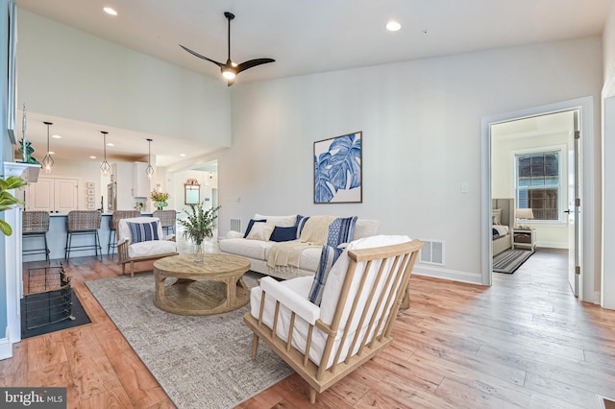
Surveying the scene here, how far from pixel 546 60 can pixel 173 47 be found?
18.6 feet

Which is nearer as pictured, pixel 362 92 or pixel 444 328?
pixel 444 328

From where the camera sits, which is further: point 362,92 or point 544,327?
point 362,92

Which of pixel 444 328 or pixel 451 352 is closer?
pixel 451 352

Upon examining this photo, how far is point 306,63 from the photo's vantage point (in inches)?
192

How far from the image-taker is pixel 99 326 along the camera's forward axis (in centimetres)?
234

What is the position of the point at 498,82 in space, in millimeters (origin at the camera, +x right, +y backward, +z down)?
(2353, -3439, -1512)

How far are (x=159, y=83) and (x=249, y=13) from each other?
3.21 meters

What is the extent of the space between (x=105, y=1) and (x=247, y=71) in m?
2.44

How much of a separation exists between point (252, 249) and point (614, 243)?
155 inches

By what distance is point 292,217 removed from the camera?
14.8ft

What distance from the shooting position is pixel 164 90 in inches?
233

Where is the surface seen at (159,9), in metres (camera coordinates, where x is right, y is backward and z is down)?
(-2.05, -3.84, -2.70)

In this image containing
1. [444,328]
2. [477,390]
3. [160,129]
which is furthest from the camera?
[160,129]

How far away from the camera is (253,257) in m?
3.95

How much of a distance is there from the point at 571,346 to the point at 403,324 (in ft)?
3.82

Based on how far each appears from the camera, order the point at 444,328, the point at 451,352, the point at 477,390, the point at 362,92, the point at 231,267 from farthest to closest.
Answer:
1. the point at 362,92
2. the point at 231,267
3. the point at 444,328
4. the point at 451,352
5. the point at 477,390

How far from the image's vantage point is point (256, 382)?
161cm

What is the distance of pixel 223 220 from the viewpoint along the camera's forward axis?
7531 mm

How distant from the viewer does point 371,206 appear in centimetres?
450

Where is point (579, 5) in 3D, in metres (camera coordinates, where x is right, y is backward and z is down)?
(2.38, -2.43, -1.74)

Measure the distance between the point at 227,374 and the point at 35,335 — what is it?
1.71 meters

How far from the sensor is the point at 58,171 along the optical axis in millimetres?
9305
